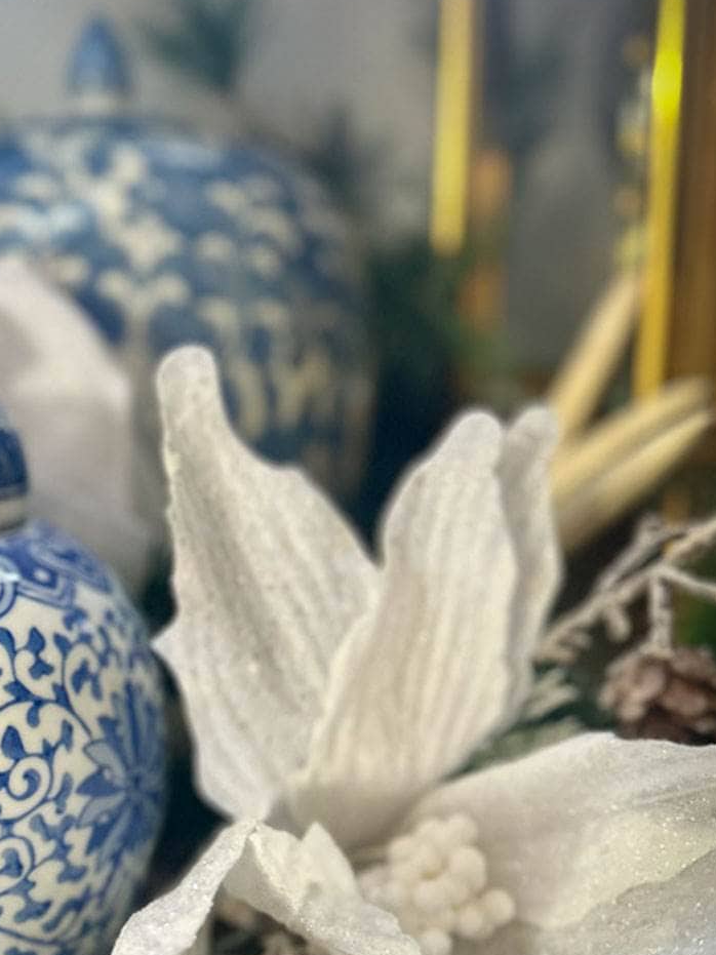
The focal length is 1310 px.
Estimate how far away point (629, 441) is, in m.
0.571
